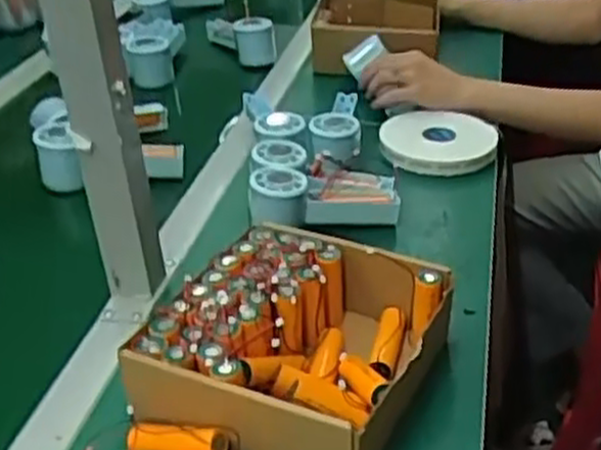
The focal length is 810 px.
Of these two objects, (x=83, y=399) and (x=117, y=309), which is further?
(x=117, y=309)

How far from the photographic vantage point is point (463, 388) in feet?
2.167

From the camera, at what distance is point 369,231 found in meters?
0.854

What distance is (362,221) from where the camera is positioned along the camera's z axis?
2.770 ft

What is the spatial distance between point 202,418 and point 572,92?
685 mm

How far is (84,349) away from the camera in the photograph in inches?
27.19

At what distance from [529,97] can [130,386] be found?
0.686 metres

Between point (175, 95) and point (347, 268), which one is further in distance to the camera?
point (175, 95)

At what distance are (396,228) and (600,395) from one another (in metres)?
0.737

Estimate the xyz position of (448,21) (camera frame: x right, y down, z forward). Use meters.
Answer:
(0.251, -0.346, 1.377)

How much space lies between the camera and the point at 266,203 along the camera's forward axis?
0.819 m

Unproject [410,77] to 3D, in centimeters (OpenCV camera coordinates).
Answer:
(14.3, -19.3, 105.8)

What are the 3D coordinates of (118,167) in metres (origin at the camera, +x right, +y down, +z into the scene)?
(-0.141, -0.045, 0.683)

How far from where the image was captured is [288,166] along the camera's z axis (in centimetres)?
85.3

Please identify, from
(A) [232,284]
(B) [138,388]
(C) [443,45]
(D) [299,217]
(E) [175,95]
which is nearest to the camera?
(B) [138,388]

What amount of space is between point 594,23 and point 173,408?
114.1 cm

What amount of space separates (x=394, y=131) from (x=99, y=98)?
46.0 cm

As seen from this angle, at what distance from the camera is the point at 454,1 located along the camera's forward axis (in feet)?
4.759

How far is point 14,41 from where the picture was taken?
1.280m

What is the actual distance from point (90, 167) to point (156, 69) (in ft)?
1.660

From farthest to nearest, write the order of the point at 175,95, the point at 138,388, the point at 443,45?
the point at 443,45 → the point at 175,95 → the point at 138,388

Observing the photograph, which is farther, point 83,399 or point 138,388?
point 83,399

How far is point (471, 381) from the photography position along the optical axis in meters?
0.668
